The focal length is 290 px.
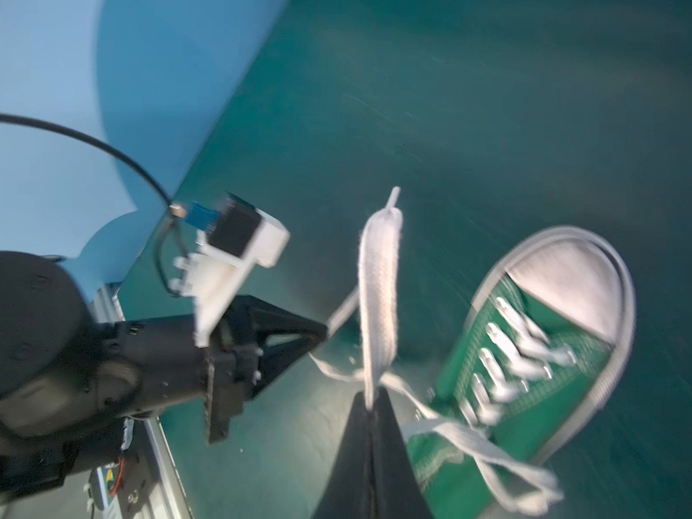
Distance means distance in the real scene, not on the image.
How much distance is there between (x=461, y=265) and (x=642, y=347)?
12.9cm

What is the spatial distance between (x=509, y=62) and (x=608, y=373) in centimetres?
27.2

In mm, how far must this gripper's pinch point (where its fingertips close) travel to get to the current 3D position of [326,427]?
236

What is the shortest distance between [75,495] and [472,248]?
68.9cm

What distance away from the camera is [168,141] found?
0.57 m

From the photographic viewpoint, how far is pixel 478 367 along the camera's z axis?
0.674 ft

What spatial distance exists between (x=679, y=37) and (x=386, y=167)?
0.857 ft

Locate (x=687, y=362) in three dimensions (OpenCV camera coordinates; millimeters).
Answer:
(215, 61, 175)

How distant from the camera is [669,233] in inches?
7.45

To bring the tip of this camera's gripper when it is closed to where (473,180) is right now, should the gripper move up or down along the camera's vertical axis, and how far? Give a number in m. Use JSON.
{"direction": "up", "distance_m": 0.116}

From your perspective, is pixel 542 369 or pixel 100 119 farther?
pixel 100 119

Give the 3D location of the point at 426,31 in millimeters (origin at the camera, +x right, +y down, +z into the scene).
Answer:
(101, -267, 343)

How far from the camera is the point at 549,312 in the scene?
188 millimetres

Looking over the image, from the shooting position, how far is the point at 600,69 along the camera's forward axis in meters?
0.23

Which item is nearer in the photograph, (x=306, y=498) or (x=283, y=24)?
(x=306, y=498)

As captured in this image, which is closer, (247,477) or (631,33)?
(631,33)

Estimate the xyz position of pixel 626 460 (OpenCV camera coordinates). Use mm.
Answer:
(178, 119, 184)

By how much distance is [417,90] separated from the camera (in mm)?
331

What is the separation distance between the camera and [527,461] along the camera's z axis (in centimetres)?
19.1

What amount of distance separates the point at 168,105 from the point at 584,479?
0.72m

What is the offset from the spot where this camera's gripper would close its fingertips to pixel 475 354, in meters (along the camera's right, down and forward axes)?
(0.088, 0.019, 0.111)

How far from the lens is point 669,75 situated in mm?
204

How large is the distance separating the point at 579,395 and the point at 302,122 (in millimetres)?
426

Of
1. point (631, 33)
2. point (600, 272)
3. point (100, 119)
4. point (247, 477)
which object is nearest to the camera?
point (600, 272)

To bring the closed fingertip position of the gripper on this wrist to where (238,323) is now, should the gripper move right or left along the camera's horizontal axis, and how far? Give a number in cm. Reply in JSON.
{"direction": "left", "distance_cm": 7.9}

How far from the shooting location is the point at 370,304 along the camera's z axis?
0.358 feet

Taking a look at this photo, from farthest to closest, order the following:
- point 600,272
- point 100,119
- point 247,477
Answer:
point 100,119, point 247,477, point 600,272
